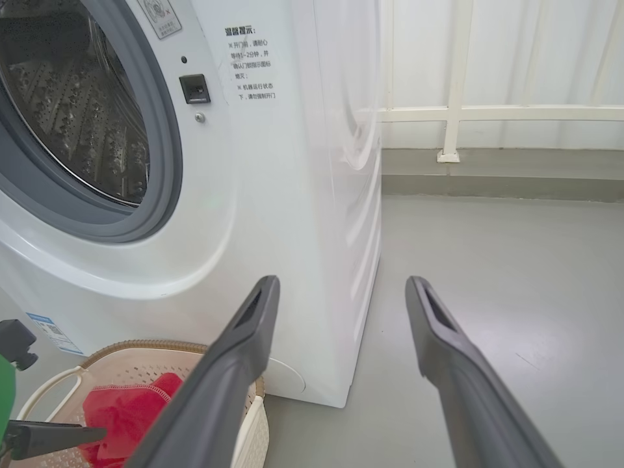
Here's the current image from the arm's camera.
What distance separates the washing machine seen at 281,194 from the spot at pixel 61,194?
[A] 34.4 centimetres
[B] 10.7 centimetres
[C] 19.2 centimetres
A
What distance separates the spot at pixel 334,401 from the spot at pixel 435,266?
[A] 40.3 centimetres
[B] 75.2 centimetres
A
What distance separates the spot at pixel 563,229 from the spot at pixel 190,188?
[A] 87.2 centimetres
[B] 40.7 centimetres
A
What distance separates the spot at pixel 569,364 from the spot at pixel 621,211?
[A] 60.3 centimetres
[B] 32.2 centimetres
[C] 113.0 centimetres
A
